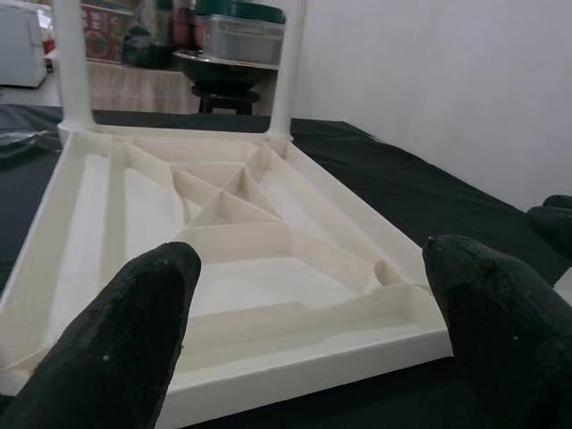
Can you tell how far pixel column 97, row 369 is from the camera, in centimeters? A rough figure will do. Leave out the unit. 6
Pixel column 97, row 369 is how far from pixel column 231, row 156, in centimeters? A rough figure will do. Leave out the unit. 53
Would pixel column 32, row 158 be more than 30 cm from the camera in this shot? yes
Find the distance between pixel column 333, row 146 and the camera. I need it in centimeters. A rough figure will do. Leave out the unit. 79
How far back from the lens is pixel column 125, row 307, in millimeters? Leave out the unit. 68
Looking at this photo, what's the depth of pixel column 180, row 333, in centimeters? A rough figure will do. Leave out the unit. 9
